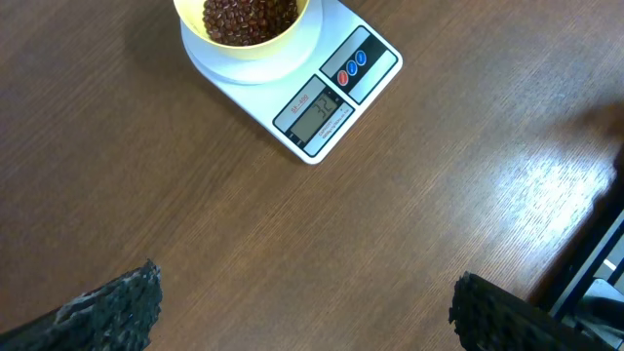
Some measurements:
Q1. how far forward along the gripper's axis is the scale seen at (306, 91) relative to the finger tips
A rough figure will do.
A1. 25 centimetres

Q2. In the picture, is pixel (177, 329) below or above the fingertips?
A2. below

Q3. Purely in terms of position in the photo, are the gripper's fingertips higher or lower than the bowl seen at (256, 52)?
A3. lower

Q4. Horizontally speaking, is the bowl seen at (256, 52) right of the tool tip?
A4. no

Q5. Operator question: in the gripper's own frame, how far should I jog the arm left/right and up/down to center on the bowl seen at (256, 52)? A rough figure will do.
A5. 5 centimetres left, 5 centimetres up

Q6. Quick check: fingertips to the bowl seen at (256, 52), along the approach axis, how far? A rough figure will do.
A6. 22 centimetres

